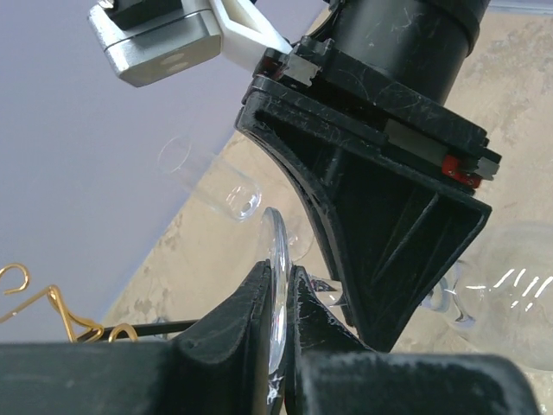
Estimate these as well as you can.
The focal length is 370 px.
Looking at this photo, what's the depth of the spot at (289, 201), in inches? Just the number.
23.6
Depth of the spot at (305, 74) from the viewer, in inches? Just the number.
4.5
Find the distance between the spot at (300, 77) and the camera. Use inches. Just the number.
4.5
